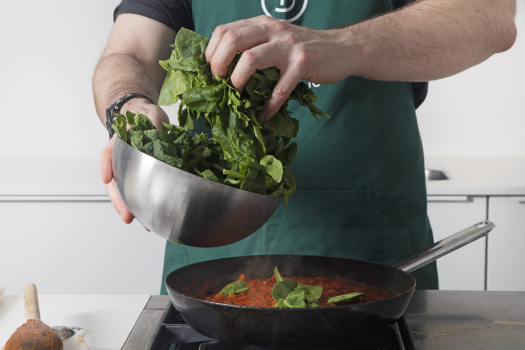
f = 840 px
Prompt: What's the distance from my viewpoint to the black frying pan, in cm?
Response: approximately 96.0cm

Prompt: Is the black wristwatch nearer to the camera than the wooden spoon, or the other way round?
Response: the wooden spoon

Prompt: Depth reading at the stainless steel mixing bowl, in cm?
Response: approximately 102.2cm

Prompt: What's the length of the vector from the wooden spoon at (32, 336) to the stainless steel mixing bowl at (186, 202), in cm?
Response: approximately 23.9cm

